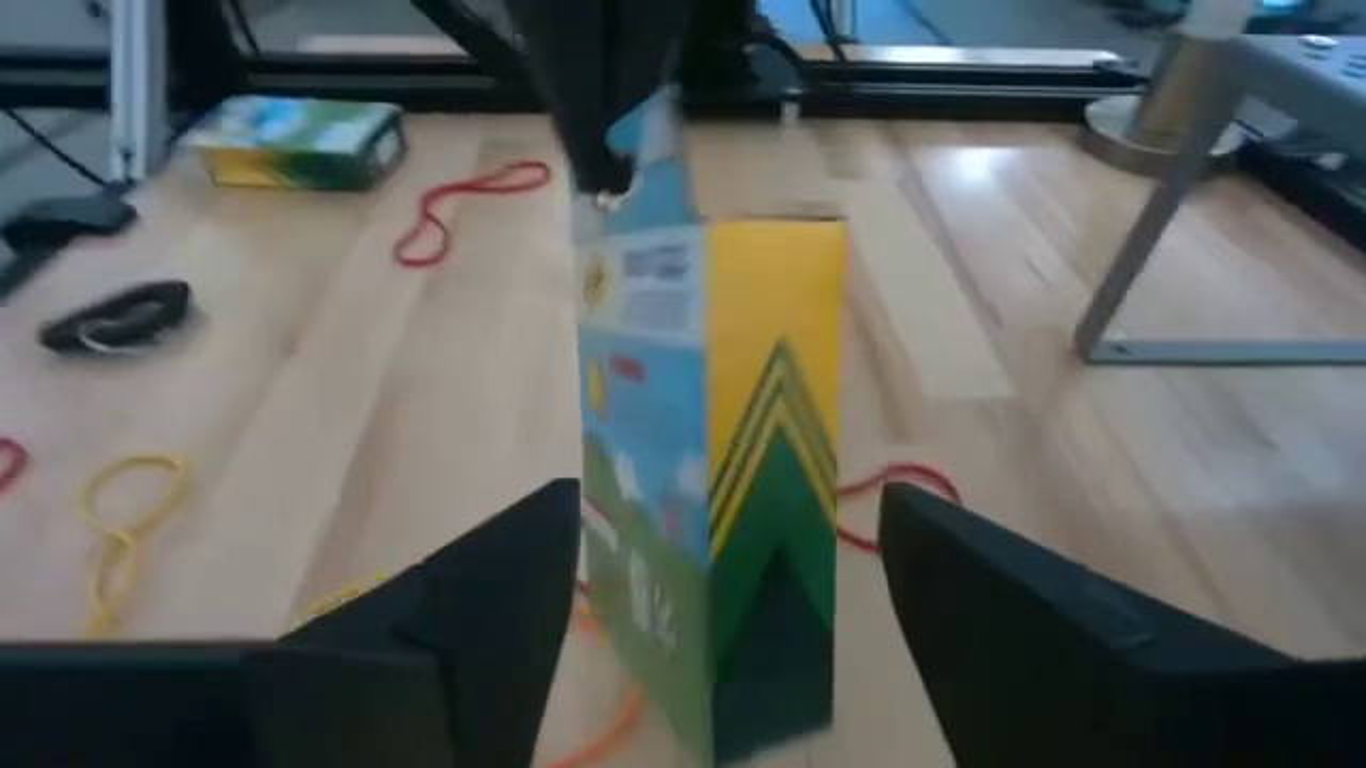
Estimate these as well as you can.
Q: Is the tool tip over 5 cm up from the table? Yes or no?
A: Yes
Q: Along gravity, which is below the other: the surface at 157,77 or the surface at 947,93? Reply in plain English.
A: It's the surface at 947,93.
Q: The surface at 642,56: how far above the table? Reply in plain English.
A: Its height is 16 cm.
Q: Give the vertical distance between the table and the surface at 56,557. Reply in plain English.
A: It's 0 cm up.
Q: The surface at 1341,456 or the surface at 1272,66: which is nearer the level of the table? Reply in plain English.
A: It's the surface at 1341,456.
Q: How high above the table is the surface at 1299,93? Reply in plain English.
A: Its height is 13 cm.
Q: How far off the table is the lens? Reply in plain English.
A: The camera is at 20 cm.
